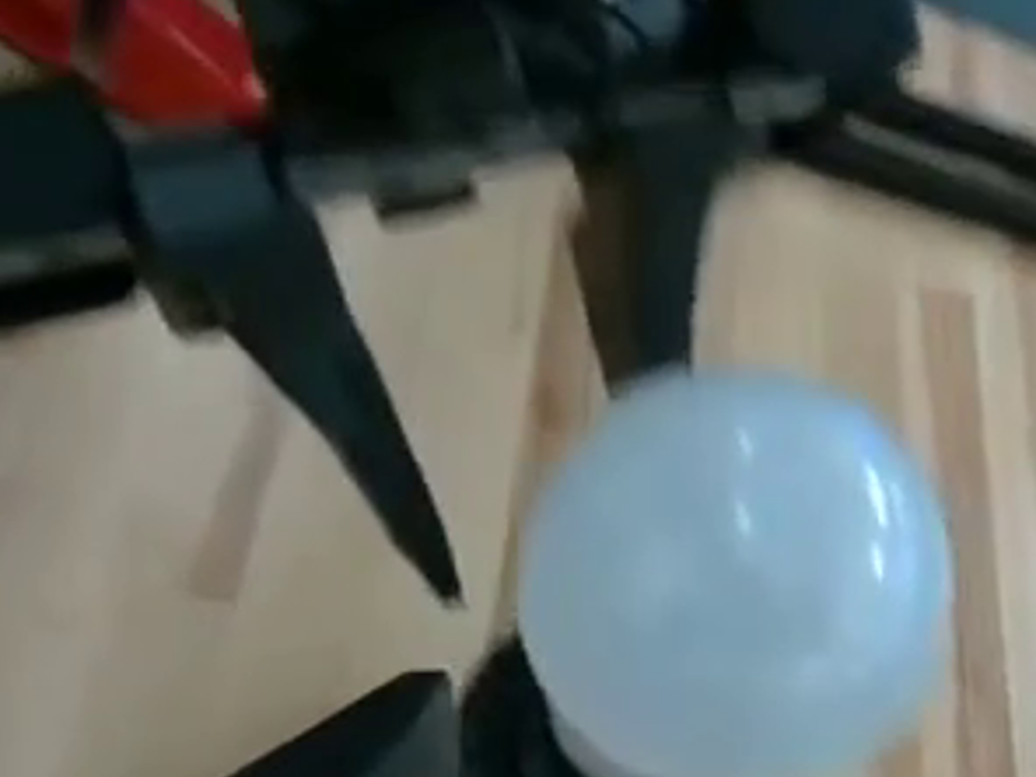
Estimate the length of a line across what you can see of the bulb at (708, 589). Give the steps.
Real span ≈ 5.5 cm
Edges: (519, 589), (950, 589)
Span in the image = 950 − 519 = 431 px
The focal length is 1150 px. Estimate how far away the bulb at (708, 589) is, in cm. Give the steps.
Depth = focal length × real span / span in the image = 1150 × 5.5 / 431 = 14.7 cm
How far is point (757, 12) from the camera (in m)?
0.210
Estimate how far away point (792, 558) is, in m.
0.136
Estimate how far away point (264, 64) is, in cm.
19.8
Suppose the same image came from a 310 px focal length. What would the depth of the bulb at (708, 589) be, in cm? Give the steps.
Depth = focal length × real span / span in the image = 310 × 5.5 / 431 = 4.0 cm
